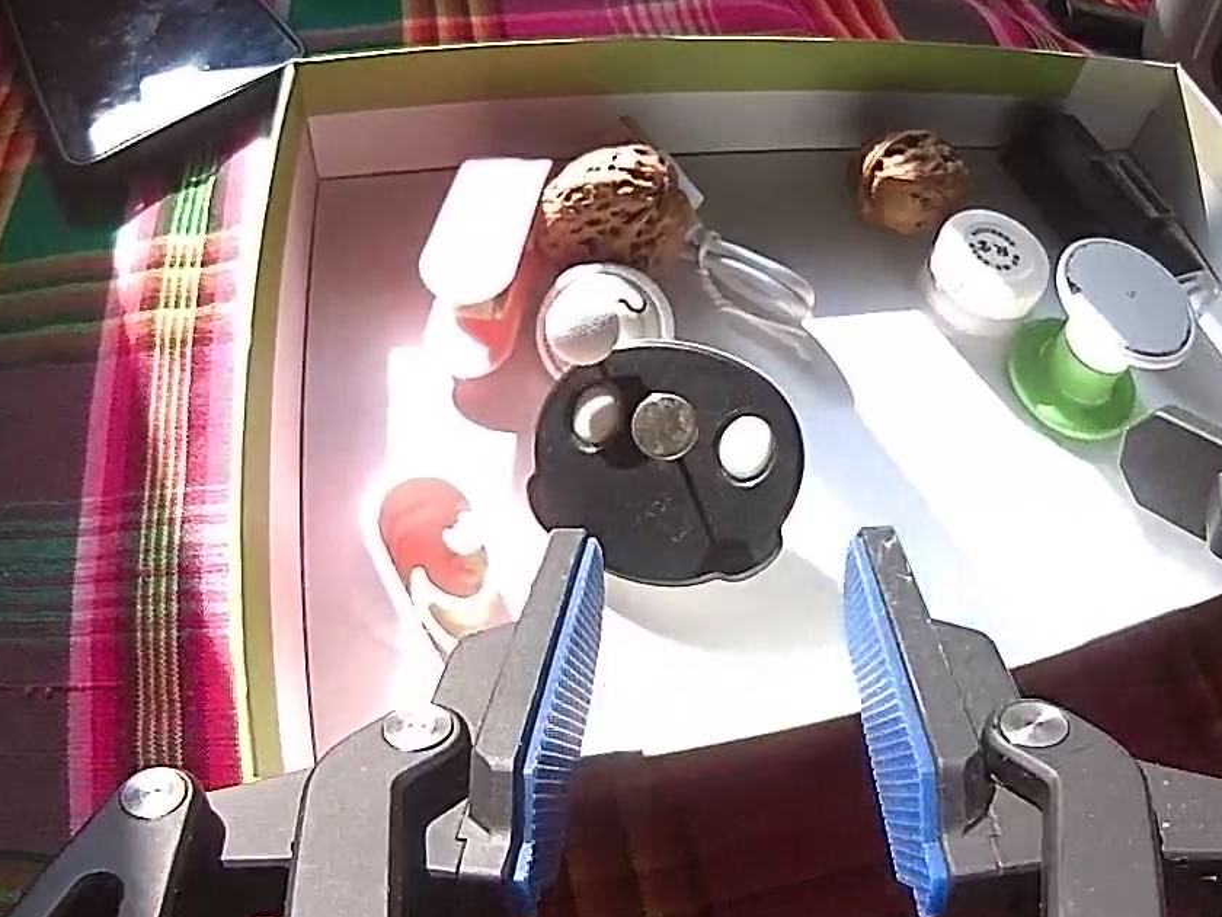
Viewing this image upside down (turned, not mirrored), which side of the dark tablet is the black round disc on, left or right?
Left

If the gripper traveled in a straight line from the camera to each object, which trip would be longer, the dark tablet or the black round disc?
The dark tablet

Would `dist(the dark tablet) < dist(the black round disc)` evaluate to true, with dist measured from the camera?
No

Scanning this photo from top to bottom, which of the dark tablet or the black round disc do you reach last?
The black round disc

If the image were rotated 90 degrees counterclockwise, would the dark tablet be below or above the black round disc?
Below

